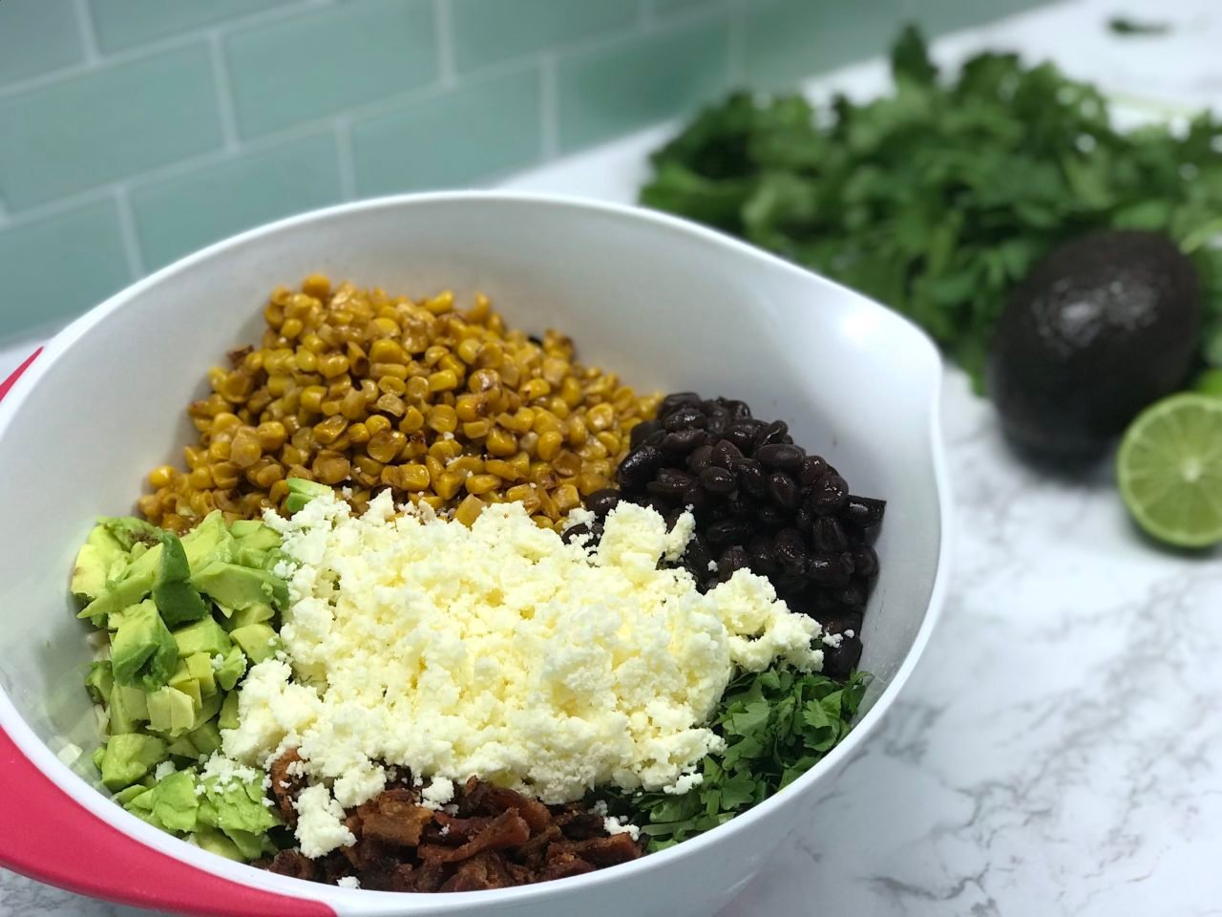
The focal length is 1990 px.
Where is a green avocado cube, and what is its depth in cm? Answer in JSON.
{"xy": [143, 649], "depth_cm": 48.4}
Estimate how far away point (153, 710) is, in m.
0.49
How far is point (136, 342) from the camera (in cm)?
53.8
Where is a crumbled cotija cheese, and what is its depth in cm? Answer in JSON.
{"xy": [497, 655], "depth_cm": 49.1}
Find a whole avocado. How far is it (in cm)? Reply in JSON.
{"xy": [1094, 341], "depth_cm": 64.6}
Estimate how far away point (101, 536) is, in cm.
52.6
